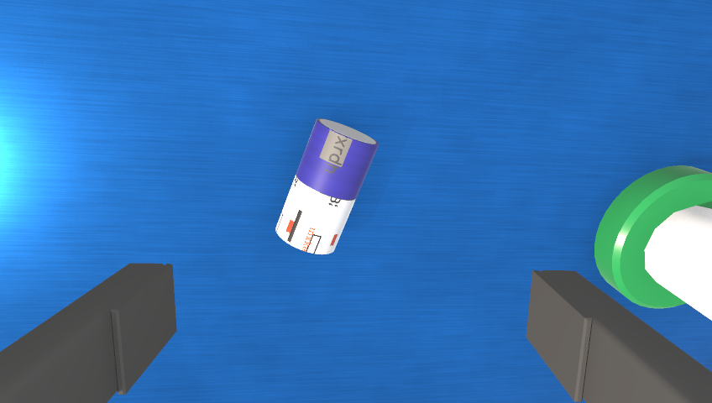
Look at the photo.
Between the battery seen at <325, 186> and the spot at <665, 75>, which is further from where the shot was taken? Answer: It's the spot at <665, 75>.
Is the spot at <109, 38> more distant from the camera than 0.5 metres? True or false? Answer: false
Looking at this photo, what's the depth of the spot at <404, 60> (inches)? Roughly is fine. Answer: Its depth is about 9 inches.
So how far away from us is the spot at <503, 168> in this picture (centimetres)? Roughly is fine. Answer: 26 centimetres or so.
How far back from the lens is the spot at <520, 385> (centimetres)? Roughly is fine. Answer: It's about 32 centimetres away.
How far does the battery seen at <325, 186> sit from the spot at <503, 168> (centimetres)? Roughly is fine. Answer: Estimated: 11 centimetres.
